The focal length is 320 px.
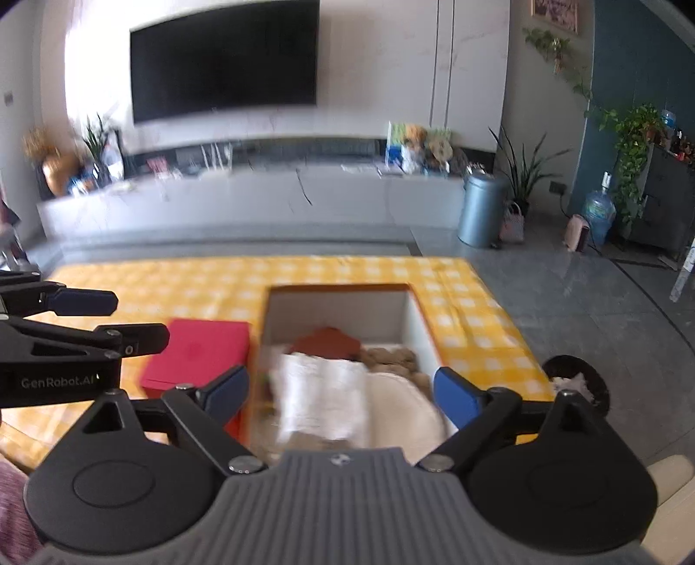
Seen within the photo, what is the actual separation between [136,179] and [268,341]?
6.712 ft

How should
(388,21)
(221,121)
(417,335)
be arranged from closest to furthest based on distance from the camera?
(417,335)
(388,21)
(221,121)

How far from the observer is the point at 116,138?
65.36 inches

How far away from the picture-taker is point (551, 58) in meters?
1.429

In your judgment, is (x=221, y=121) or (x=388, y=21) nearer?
(x=388, y=21)

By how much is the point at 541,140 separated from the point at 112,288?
2.370 meters

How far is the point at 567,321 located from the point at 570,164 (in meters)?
1.445

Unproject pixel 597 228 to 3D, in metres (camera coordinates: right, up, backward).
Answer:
(1.946, 0.493, -1.898)

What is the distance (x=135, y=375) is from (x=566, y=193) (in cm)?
278.7

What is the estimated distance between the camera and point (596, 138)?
67.09 inches

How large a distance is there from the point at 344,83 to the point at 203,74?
85.0cm

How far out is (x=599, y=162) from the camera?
1.815 meters

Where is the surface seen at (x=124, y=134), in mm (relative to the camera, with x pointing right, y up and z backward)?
(-1527, 1101, -1686)

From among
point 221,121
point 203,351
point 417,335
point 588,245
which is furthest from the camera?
point 588,245

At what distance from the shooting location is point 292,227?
186.9 cm

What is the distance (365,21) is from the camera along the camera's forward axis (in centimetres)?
139.9

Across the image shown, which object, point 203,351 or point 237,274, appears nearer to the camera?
point 203,351

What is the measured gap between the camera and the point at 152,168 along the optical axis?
186.0 cm

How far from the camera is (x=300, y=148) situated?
1.882 metres

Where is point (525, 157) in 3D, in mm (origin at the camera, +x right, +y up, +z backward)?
(1278, 953, -1887)

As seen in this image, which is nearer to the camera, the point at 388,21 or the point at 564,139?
the point at 388,21

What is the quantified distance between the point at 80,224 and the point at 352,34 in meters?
2.232

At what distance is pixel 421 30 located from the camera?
1.424 metres
